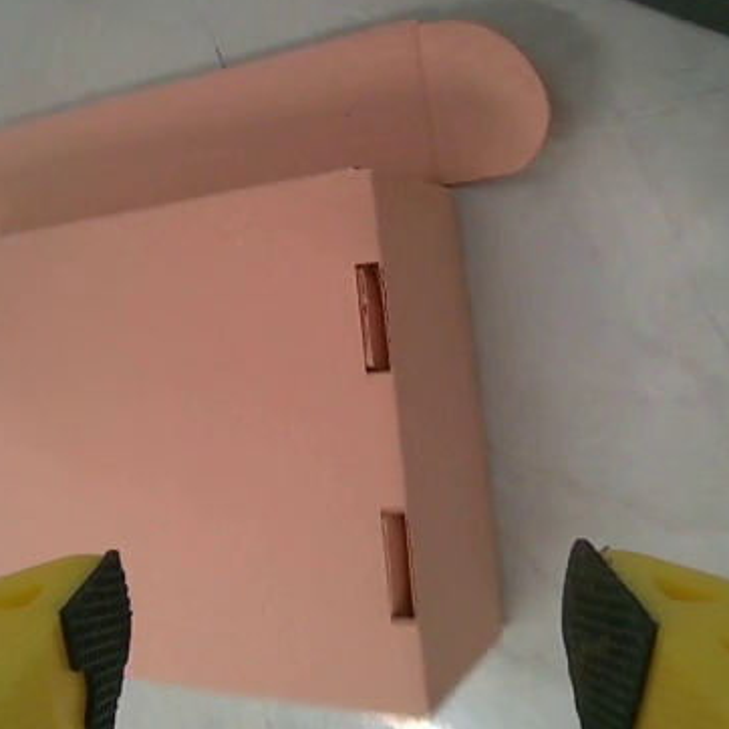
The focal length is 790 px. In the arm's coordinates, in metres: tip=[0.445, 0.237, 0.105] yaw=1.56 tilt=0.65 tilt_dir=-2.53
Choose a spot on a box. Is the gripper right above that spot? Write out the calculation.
Box: pixel (152, 438)
Spot straight below the gripper: (511, 473)
Error right in the picture ≈ -0.067 m
Error up in the picture ≈ 0.010 m
Picture right, in the arm's axes = (cos(yaw), sin(yaw)) = (cos(1.56), sin(1.56)) = (0.011, 1.000)
Picture up, in the arm's axes = (-sin(yaw), cos(yaw)) = (-1.000, 0.011)
Move = error right × picture right + error up × picture up = -0.067 × (0.011, 1.000) + 0.010 × (-1.000, 0.011) = (-0.011, -0.067) m
New position = tip + move = (0.445, 0.237) + (-0.011, -0.067) = (0.434, 0.170) m
Length of the move = √((-0.011)² + (-0.067)²) = 0.068 m
Lined up (within 0.02 m)? 0.068 ≥ 0.02, so no
